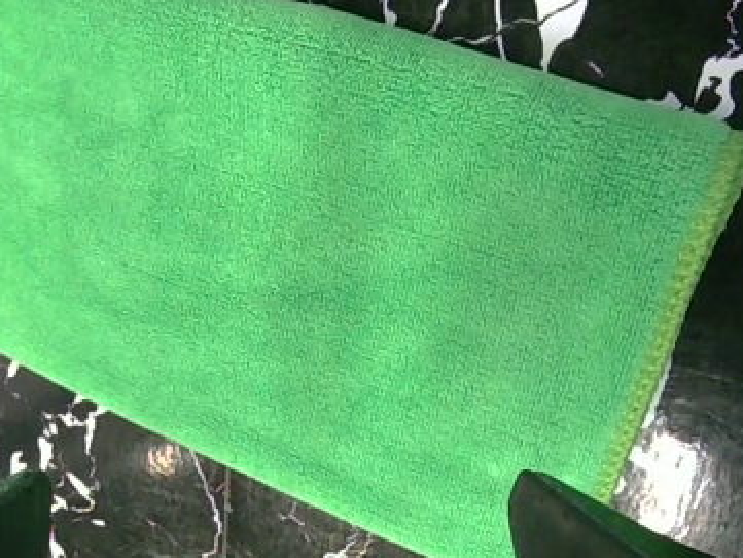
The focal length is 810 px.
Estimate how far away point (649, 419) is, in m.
0.216
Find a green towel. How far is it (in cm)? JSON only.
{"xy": [280, 233], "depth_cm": 23.2}
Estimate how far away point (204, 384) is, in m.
0.261
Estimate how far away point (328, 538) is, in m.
0.275
